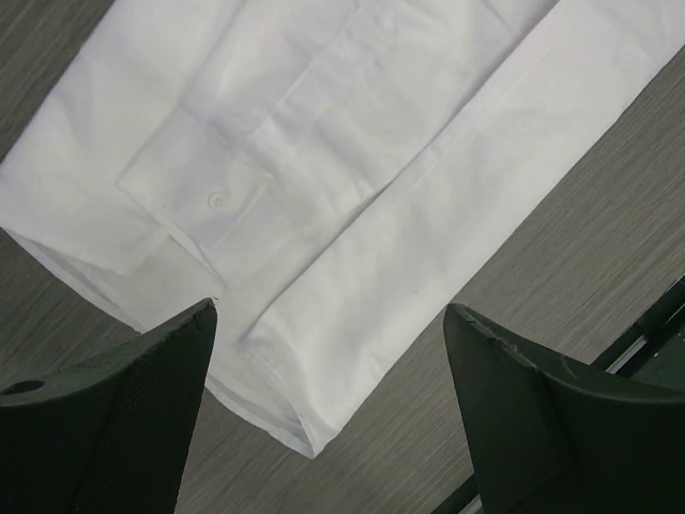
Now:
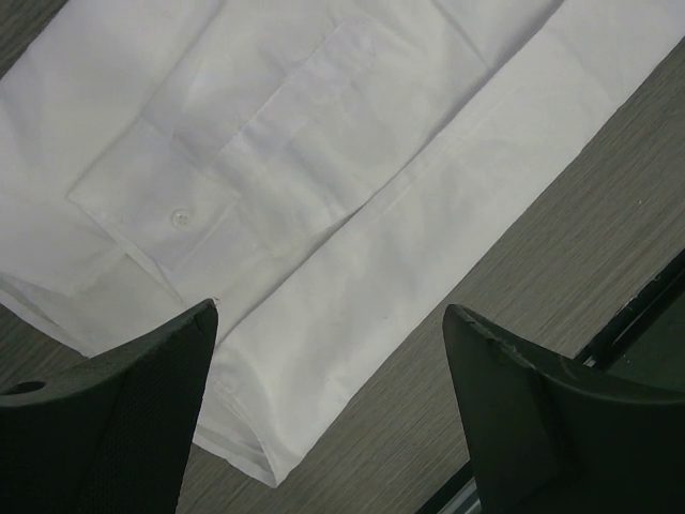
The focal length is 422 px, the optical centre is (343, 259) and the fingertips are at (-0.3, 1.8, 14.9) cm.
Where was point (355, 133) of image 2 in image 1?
[381, 111]
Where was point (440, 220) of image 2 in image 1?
[469, 193]
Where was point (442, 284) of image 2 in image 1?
[474, 257]
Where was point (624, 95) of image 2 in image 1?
[668, 54]
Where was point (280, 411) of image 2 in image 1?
[316, 385]
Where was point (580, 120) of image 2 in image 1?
[617, 82]
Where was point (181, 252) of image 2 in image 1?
[218, 232]
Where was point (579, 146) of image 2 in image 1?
[617, 111]
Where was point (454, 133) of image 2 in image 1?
[480, 105]
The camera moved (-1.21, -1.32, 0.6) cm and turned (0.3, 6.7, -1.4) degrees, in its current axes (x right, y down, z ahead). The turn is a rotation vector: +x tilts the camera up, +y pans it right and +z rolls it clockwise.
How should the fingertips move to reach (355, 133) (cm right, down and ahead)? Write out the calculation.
Same point in image 1: (381, 111)
Lens distortion: small
Without the rotation = (381, 111) rotated by (-0.3, -6.7, 1.4) degrees = (335, 114)
Disparity in x = 335 - 355 = -20 px
Pixels from centre = 335 - 343 = -8 px
Depth = (focal length * move right - pixels from centre * move ahead) / disparity = (422 * (-1.21) - (-8) * 0.6) / (-20) = (-510.62 - (-4.8)) / (-20) = -505.82 / (-20) = 25.3 cm
Right of the camera = (x - centre x) * depth / focal length = (355 - 343) * 25.3 / 422 = 0.7 cm
Down from the camera = (y - centre y) * depth / focal length = (133 - 259) * 25.3 / 422 = -7.6 cm
Offset = (right, down, depth) - fingertips = (0.7, -7.6, 25.3) - (-0.3, 1.8, 14.9) = (1.0, -9.4, 10.4) cm
Would the fingertips close on that exact spot? no
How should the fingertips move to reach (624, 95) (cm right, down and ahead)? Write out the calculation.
Same point in image 1: (668, 54)
Lens distortion: small
Without the rotation = (668, 54) rotated by (-0.3, -6.7, 1.4) degrees = (599, 79)
Disparity in x = 599 - 624 = -25 px
Pixels from centre = 599 - 343 = 256 px
Depth = (focal length * move right - pixels from centre * move ahead) / disparity = (422 * (-1.21) - 256 * 0.6) / (-25) = (-510.62 - 153.6) / (-25) = -664.22 / (-25) = 26.6 cm
Right of the camera ~ 18.0 cm
Down from the camera ~ -10.5 cm
Offset = (right, down, depth) - fingertips = (18.0, -10.5, 26.6) - (-0.3, 1.8, 14.9) = (18.3, -12.3, 11.7) cm
Would the fingertips close on that exact spot? no
